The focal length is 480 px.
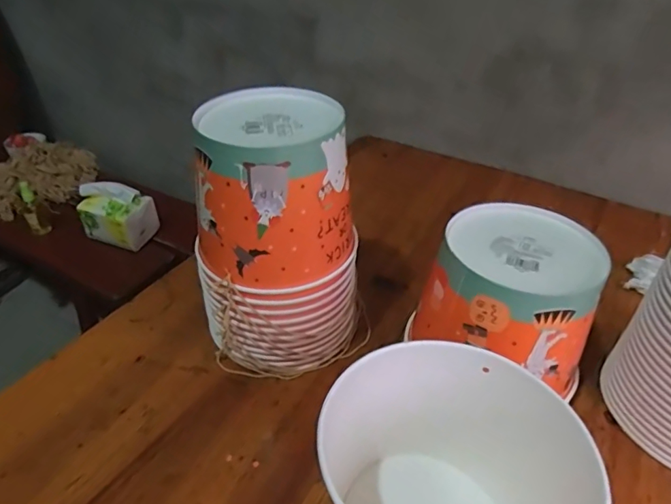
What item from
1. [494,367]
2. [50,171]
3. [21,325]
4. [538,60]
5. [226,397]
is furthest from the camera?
[21,325]

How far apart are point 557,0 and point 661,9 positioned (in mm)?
126

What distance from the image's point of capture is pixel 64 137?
50.39 inches

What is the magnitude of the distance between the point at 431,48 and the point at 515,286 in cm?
60.7

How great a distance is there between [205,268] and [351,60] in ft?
2.06

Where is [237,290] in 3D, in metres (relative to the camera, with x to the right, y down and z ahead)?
(-0.090, 0.035, 0.432)

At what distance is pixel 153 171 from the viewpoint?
138.2 cm

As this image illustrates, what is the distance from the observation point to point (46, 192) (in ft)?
3.53

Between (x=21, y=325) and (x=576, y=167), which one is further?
(x=21, y=325)

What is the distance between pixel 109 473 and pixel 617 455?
0.45 metres

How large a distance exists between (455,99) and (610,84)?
229 mm

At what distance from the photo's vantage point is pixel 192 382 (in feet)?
1.58

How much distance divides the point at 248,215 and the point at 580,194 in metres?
0.63

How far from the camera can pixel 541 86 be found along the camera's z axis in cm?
76.1

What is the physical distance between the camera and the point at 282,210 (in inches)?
15.46

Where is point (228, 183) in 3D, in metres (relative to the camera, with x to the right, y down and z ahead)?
(-0.087, -0.055, 0.384)

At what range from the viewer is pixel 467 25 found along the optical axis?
0.80 meters

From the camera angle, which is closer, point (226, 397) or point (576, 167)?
point (226, 397)

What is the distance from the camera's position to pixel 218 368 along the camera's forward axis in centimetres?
49.5

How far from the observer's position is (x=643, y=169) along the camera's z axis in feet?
2.46

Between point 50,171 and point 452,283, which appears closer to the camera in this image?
point 452,283

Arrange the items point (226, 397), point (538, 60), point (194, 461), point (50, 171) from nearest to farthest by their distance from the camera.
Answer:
point (194, 461) → point (226, 397) → point (538, 60) → point (50, 171)

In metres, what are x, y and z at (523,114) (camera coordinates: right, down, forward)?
(0.299, -0.219, 0.795)
